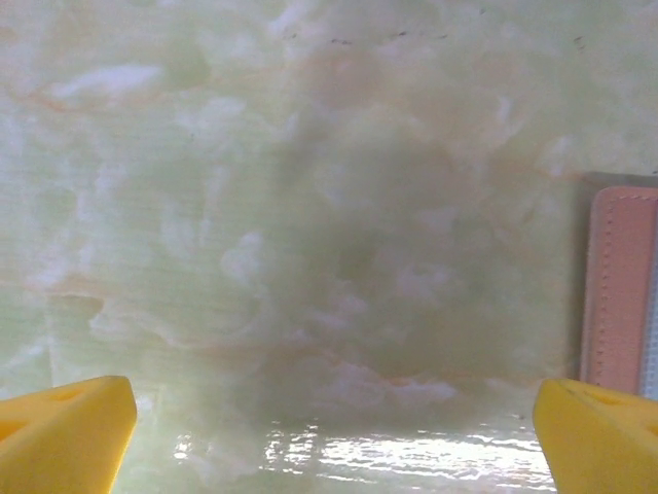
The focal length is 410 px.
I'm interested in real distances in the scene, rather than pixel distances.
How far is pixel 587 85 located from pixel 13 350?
17.9cm

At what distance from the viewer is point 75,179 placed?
0.368ft

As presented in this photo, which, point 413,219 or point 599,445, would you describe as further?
point 413,219

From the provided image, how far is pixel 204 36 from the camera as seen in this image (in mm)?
112

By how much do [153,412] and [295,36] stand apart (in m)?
0.11

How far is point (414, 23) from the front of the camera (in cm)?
11.3

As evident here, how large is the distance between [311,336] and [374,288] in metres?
0.02

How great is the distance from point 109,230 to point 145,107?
1.40 inches

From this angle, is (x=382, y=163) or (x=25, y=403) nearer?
(x=25, y=403)

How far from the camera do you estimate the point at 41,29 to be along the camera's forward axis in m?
0.11

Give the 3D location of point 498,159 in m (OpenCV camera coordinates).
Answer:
(0.048, -0.025, 0.114)

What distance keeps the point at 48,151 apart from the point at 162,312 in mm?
55

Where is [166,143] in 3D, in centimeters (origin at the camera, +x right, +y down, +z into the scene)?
(-4.6, -2.9, 11.2)

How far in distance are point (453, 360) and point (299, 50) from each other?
9.7 centimetres

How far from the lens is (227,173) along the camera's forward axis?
4.44 inches

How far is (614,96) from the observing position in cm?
11.4

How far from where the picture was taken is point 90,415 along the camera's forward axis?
7.7cm

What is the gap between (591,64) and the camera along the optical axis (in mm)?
114

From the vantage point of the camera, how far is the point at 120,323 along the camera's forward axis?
11.3cm

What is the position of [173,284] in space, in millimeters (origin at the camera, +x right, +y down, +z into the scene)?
(-44, 11, 113)

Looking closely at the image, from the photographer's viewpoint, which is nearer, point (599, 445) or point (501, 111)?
point (599, 445)
